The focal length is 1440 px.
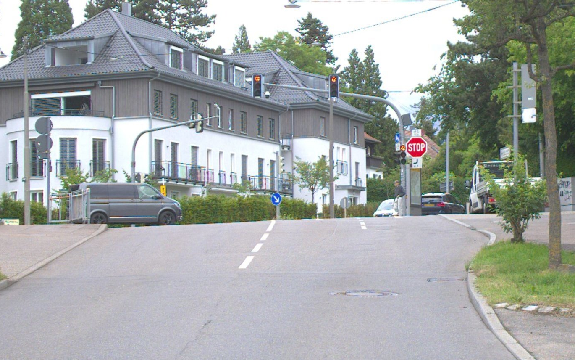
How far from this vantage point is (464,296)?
56.6 feet

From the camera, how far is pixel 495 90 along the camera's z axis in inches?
2731

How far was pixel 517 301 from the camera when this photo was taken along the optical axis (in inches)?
595

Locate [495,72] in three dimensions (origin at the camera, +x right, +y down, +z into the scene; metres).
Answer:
(9.94, -5.10, 68.42)

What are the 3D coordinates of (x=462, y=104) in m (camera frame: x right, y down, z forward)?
(8.79, -3.79, 71.99)

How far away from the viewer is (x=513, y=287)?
54.8 feet

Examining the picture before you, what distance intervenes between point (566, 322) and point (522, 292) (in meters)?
2.21

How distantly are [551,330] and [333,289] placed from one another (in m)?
5.29

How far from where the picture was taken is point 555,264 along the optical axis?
758 inches

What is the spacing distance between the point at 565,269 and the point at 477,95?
5105cm

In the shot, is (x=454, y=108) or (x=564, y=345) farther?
(x=454, y=108)

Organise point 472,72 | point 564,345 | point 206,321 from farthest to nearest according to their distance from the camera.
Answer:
point 472,72
point 206,321
point 564,345

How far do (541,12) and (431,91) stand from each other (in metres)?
54.5

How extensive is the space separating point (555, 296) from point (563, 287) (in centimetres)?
63

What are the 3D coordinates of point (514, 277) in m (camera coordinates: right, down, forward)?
(2.85, 1.22, 18.01)

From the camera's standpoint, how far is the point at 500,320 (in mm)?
14034

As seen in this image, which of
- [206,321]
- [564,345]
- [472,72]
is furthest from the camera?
[472,72]

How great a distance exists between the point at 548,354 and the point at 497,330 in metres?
2.09

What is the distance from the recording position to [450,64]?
238 feet

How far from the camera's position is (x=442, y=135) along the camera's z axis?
60.6 metres

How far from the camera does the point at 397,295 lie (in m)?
17.6

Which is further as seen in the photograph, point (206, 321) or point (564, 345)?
point (206, 321)
